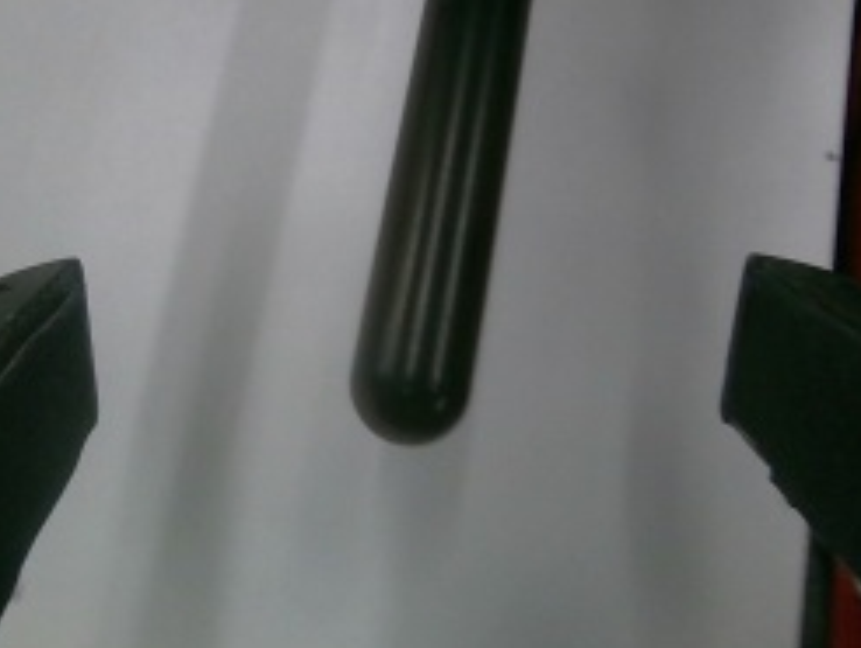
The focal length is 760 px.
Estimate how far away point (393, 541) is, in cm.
15.1
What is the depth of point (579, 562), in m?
0.153
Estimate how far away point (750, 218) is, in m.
0.174
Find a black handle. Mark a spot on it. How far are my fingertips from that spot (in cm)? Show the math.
Where the fingertips would meet: at (398, 295), depth ≈ 11.4 cm
Black handle: at (428, 288), depth ≈ 10.0 cm
Forward = object depth - fingertip depth = 10.0 - 11.4 = -1.4 cm
Right of the fingertips ≈ 0.3 cm
Down from the fingertips ≈ -0.2 cm
Total distance = sqrt(forward^2 + right^2 + down^2) = sqrt((-1.4)^2 + 0.3^2 + (-0.2)^2) = 1.4 cm
